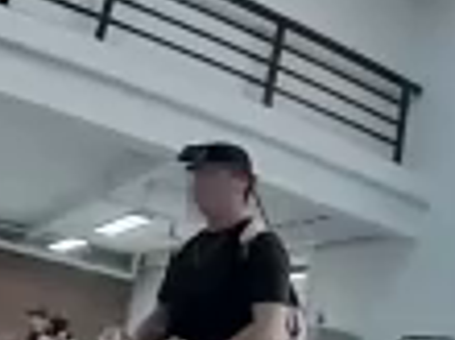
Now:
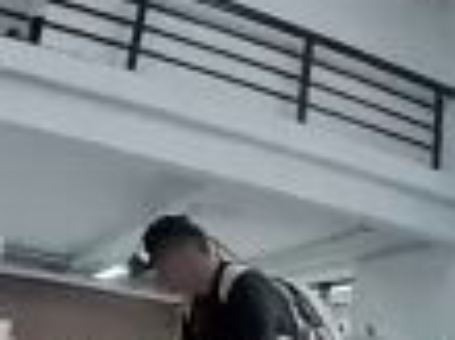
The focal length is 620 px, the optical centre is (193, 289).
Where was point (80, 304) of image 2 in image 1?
[33, 274]
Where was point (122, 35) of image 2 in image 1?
[93, 3]
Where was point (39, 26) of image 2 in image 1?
out of view
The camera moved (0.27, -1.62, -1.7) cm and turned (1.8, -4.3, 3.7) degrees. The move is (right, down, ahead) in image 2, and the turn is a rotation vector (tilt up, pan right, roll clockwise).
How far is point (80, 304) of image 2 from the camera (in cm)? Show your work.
Match in image 1: (33, 274)
Lens distortion: small
With the camera's turn undone = (33, 274) rotated by (-1.8, 4.3, -3.7) degrees = (82, 302)
Disparity in x = 82 - 80 = 2 px, too small to triangulate
Estimated depth ≈ 751.8 cm
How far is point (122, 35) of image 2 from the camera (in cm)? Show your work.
Match in image 1: (93, 3)
Lens distortion: too large to triangulate
Estimated depth ≈ 403.0 cm
